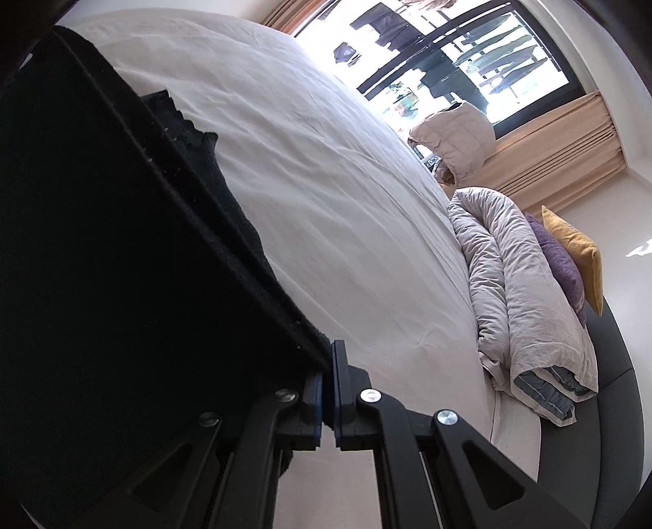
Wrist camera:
1. Find the difference in distance from the camera, the spot at pixel 415,289 versus the spot at pixel 359,322. Answer in mm. Digits only.
148
2. what is distance of the spot at pixel 449,318 to the camera
Answer in mm. Digits only.
509
3. Could you estimate how far the spot at pixel 448,217 is from the camera? Answer in mm. Digits only.
1045
4. Tell me how far into the scene the spot at pixel 297,153 sits, measured from the camera. Answer in mm. Digits only.
338
